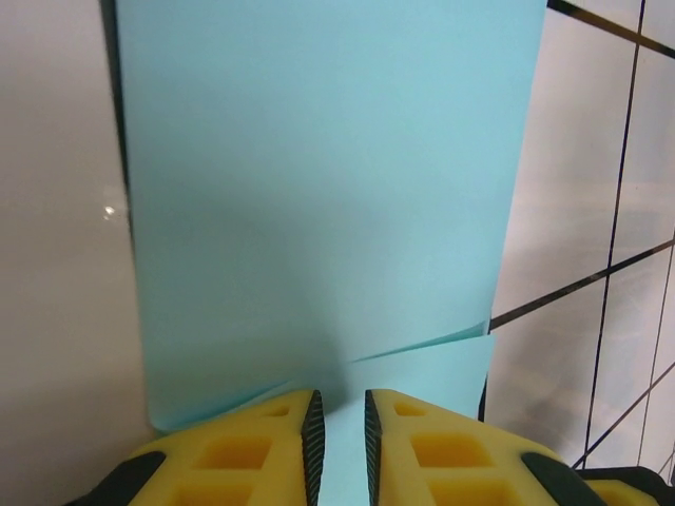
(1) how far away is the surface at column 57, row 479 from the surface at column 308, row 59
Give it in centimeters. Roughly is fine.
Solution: 8 cm
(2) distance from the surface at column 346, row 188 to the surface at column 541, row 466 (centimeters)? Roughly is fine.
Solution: 6 cm
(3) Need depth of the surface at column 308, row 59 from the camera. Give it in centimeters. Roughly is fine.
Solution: 8 cm
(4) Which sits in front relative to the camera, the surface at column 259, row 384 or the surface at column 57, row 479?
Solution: the surface at column 57, row 479
